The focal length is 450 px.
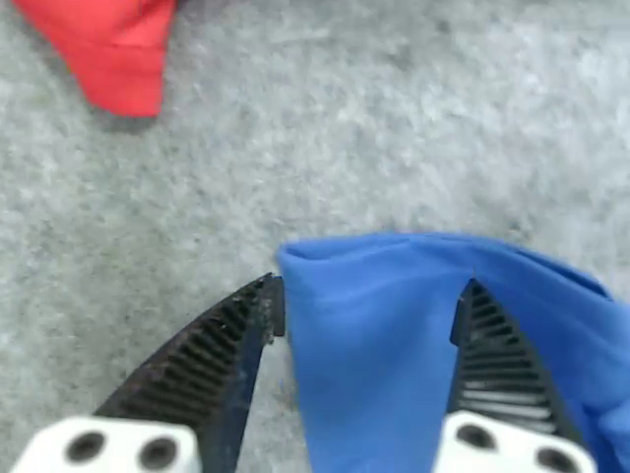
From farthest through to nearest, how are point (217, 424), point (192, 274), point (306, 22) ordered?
1. point (192, 274)
2. point (306, 22)
3. point (217, 424)

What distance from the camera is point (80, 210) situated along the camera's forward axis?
0.446 feet

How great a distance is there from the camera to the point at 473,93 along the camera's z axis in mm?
128

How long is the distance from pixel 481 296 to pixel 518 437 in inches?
2.05

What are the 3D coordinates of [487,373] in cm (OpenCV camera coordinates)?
(3.6, 2.9, 9.1)

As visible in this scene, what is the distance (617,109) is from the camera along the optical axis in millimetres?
131

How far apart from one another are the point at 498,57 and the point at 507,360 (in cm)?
8.2

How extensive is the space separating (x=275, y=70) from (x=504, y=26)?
2.52 inches

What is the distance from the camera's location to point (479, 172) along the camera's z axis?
136 mm

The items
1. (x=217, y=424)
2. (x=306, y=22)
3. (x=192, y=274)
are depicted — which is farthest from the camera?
(x=192, y=274)

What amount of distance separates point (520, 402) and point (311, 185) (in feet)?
0.260

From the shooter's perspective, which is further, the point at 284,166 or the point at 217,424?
the point at 284,166

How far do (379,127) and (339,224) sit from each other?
32mm

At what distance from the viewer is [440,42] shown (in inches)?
4.87

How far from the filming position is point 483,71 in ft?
0.415

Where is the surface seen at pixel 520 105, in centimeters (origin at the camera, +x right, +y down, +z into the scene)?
(6.1, -3.6, 13.0)

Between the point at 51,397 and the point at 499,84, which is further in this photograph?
the point at 51,397

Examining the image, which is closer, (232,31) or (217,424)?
(217,424)

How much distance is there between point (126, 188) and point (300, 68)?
0.205 feet

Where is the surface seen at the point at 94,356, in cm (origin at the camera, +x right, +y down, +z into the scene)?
(-7.3, 4.3, 15.3)

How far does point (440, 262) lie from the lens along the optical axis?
132 mm

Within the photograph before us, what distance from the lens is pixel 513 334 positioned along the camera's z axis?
10.3 centimetres

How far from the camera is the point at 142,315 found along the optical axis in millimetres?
149
